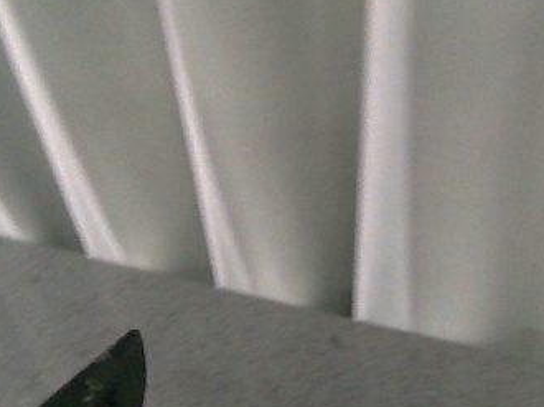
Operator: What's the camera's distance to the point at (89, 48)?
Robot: It's roughly 46.8 centimetres from the lens.
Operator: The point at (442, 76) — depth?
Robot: It's about 33.9 centimetres away.
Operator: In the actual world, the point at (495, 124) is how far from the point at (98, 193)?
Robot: Close to 32.1 centimetres.
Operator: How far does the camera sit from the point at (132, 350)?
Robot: It's about 9.6 centimetres away.
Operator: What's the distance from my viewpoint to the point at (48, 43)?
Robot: Approximately 46.0 centimetres.
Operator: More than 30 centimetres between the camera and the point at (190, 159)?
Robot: yes
